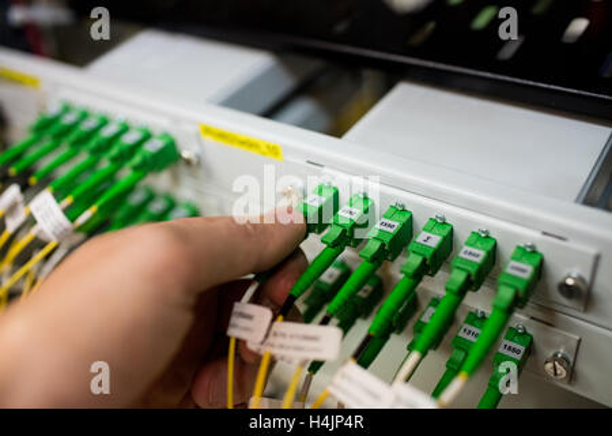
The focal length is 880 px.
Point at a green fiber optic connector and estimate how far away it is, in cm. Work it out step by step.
Location: (506, 301)
Edge pixels: (467, 375), (533, 250)
Size in pixels = √((533 - 467)² + (375 - 250)²) = 141 px
Physical size ≈ 4.8 cm
Distance from the camera = focal length × physical size / size in pixels = 880 × 4.8 / 141 = 30.0 cm
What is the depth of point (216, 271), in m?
0.309
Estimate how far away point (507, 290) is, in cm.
30.0
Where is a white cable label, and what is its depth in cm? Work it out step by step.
Location: (303, 341)
Edge pixels: (264, 341), (339, 342)
Size in pixels = √((339 - 264)² + (342 - 341)²) = 75 px
Physical size ≈ 2.6 cm
Distance from the camera = focal length × physical size / size in pixels = 880 × 2.6 / 75 = 30.5 cm
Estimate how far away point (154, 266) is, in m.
0.297
